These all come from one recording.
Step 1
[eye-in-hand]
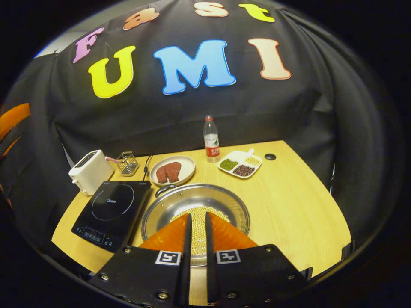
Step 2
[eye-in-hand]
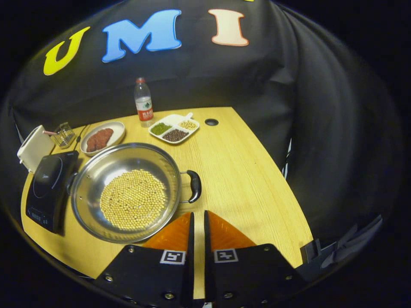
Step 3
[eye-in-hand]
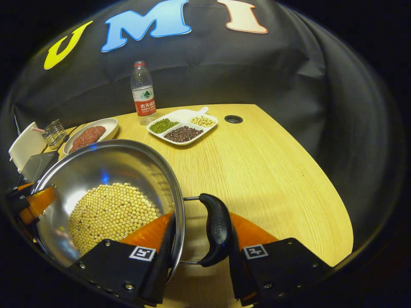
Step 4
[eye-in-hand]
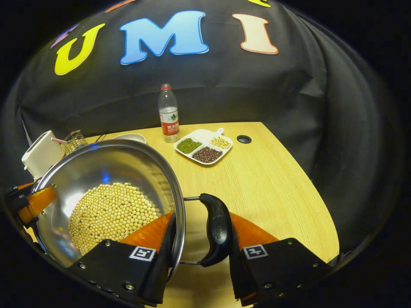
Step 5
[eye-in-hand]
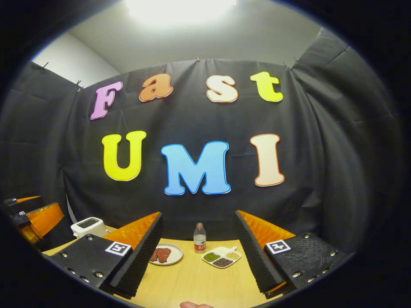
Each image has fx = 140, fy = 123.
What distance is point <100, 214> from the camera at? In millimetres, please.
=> 650
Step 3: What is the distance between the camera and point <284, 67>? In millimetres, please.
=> 387
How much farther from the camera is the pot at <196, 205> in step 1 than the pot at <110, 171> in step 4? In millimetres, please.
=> 206
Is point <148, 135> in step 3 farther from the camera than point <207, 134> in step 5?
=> no
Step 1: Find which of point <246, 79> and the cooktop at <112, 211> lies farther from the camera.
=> point <246, 79>
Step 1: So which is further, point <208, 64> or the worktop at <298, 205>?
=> point <208, 64>
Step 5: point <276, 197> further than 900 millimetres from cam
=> no
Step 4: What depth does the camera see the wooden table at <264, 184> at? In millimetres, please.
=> 318
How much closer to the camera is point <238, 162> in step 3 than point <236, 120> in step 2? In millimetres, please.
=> 327
